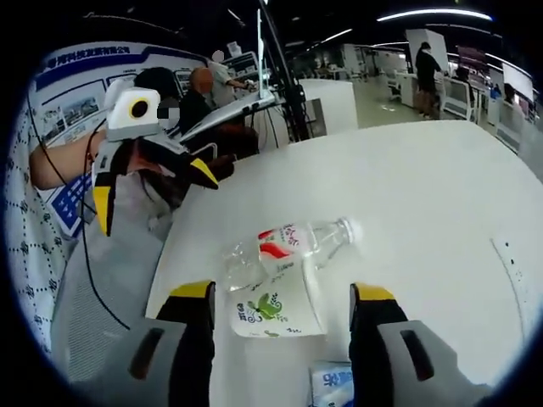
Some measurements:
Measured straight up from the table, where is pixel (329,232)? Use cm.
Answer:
Roughly 4.5 centimetres
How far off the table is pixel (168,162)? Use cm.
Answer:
Roughly 15.3 centimetres
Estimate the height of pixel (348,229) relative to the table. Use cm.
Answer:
Roughly 3.9 centimetres
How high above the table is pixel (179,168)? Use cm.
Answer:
Roughly 14.1 centimetres
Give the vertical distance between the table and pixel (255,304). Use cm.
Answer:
Roughly 6.0 centimetres
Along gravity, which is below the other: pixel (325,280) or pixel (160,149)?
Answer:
Pixel (325,280)
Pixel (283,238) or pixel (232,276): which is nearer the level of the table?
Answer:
Pixel (232,276)
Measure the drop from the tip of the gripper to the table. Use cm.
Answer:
Roughly 7.5 centimetres
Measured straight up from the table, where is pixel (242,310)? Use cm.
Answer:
Roughly 5.6 centimetres
